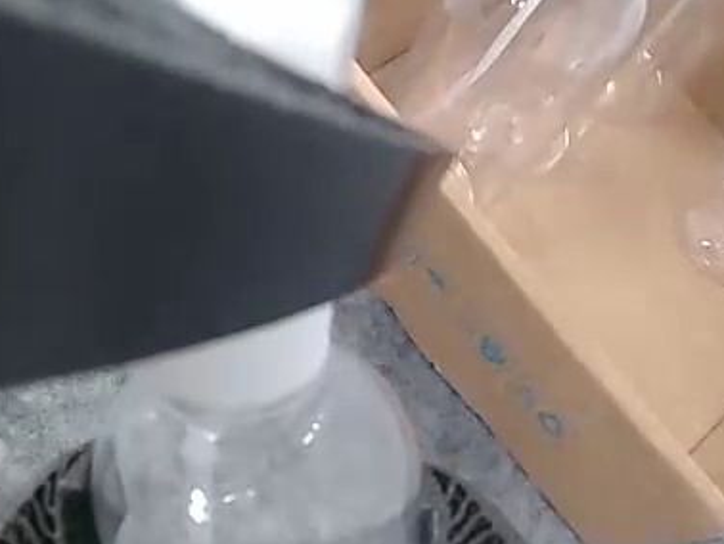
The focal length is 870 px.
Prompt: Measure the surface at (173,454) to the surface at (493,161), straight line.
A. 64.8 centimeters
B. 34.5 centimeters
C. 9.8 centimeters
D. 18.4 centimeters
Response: D. 18.4 centimeters

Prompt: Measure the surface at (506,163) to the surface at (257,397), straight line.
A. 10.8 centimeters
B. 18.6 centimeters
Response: B. 18.6 centimeters

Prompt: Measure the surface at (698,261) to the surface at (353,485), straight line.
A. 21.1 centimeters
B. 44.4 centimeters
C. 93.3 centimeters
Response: A. 21.1 centimeters

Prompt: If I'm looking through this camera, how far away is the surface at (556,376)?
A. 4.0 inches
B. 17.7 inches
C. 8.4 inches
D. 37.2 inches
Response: C. 8.4 inches

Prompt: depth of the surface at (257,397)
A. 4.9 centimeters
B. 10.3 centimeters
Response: B. 10.3 centimeters

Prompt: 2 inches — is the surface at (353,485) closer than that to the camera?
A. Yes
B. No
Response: B. No

